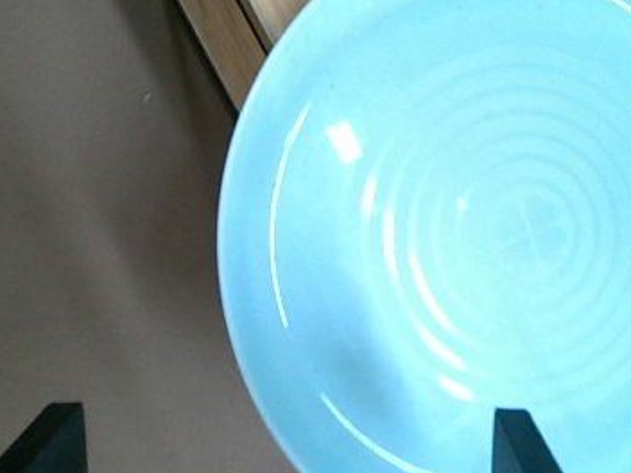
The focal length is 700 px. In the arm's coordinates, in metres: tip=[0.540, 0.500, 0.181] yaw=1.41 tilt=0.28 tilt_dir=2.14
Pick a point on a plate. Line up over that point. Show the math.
Plate: at (526, 233)
Where the gripper would land: (284, 405)
Error right in the image ≈ 0.074 m
Error up in the image ≈ 0.043 m
Image right, in the arm's axes = (cos(yaw), sin(yaw)) = (cos(1.41), sin(1.41)) = (0.160, 0.987)
Image up, in the arm's axes = (-sin(yaw), cos(yaw)) = (-0.987, 0.160)
Move = error right × image right + error up × image up = 0.074 × (0.160, 0.987) + 0.043 × (-0.987, 0.160) = (-0.031, 0.080) m
Target = tip + move = (0.540, 0.500) + (-0.031, 0.080) = (0.509, 0.580) m
Distance to move = √((-0.031)² + 0.080²) = 0.086 m
Lined up to begin with (within 0.02 m)? 0.086 ≥ 0.02, so no
